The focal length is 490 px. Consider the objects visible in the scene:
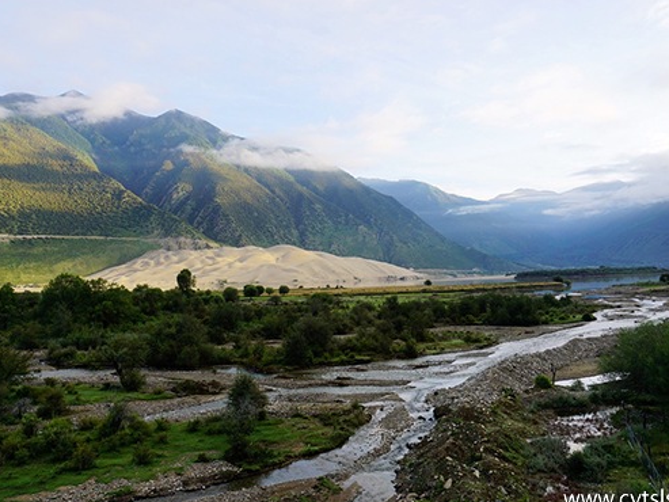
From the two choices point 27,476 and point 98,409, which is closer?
point 27,476

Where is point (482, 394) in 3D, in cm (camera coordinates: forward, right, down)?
(3156, 944, 916)

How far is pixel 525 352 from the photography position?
167 feet

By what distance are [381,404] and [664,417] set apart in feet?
50.0

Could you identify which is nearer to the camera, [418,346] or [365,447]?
[365,447]

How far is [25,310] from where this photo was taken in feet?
232

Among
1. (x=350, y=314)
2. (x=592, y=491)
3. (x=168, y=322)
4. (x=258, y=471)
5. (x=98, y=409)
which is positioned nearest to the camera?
(x=592, y=491)

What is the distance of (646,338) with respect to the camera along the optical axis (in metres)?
29.5

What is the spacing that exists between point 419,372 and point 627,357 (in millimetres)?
17157

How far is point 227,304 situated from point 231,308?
9.81 feet

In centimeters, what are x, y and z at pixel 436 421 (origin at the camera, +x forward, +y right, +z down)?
(2724, 561, 941)

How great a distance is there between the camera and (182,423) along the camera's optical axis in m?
27.1

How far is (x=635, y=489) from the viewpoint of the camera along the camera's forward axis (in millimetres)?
15169

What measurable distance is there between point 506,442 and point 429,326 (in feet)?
168

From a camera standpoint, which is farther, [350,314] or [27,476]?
[350,314]

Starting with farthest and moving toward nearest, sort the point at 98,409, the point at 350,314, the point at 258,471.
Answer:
the point at 350,314, the point at 98,409, the point at 258,471

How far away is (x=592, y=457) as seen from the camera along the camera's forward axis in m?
18.5

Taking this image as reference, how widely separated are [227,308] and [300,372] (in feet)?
87.8

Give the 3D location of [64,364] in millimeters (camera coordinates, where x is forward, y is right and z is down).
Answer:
(48841, -27034, 11359)

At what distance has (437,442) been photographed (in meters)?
21.5

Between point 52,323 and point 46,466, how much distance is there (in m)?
50.3

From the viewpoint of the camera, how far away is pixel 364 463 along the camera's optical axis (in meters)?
21.5

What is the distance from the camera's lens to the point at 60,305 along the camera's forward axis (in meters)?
66.0
